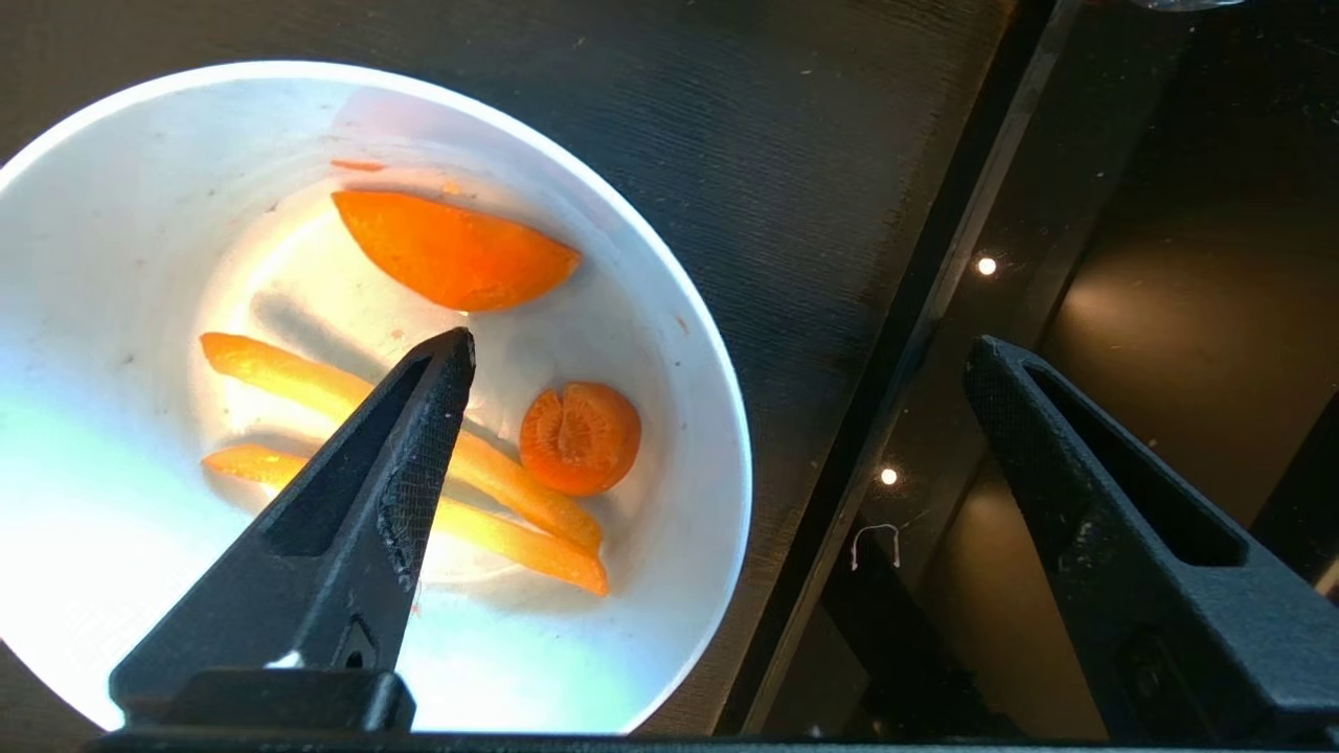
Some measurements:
The scraps at 451,246 are approximately 20 mm in width.
By my estimate, the dish at 126,260 is 112 mm from the camera.
From where the picture was taken, the scraps at 451,246 are about 129 mm away.
Physically, the scraps at 451,246 are about 42 mm in length.
